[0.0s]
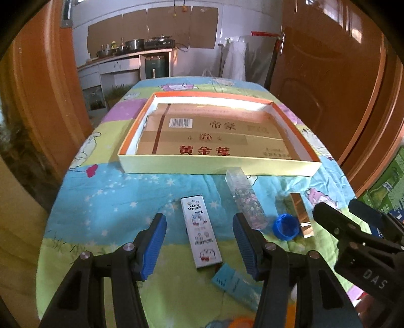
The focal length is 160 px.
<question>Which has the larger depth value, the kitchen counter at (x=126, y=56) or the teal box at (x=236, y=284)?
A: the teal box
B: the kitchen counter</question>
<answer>B</answer>
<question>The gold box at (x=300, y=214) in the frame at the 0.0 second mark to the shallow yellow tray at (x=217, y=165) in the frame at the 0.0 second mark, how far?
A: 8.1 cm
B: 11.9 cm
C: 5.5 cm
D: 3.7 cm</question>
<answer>B</answer>
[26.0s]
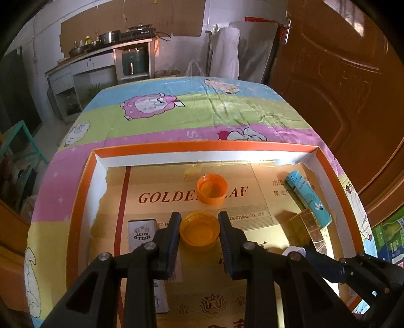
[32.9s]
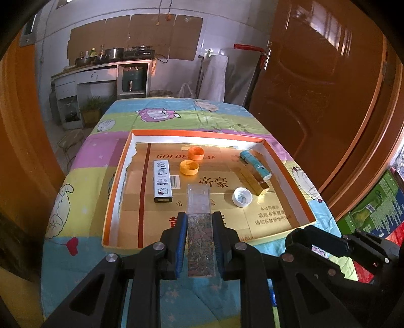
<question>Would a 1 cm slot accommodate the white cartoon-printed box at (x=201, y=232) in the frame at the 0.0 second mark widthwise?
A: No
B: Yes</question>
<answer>A</answer>
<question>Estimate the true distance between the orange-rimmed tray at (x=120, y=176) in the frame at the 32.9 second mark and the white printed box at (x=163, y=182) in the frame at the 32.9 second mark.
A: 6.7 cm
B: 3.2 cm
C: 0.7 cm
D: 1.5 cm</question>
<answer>A</answer>
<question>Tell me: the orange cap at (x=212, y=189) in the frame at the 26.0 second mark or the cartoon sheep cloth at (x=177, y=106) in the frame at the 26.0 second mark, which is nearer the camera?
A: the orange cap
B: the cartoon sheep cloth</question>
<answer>A</answer>
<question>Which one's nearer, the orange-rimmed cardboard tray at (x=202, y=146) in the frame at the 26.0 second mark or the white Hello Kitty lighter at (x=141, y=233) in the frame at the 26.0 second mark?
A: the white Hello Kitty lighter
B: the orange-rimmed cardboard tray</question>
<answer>A</answer>
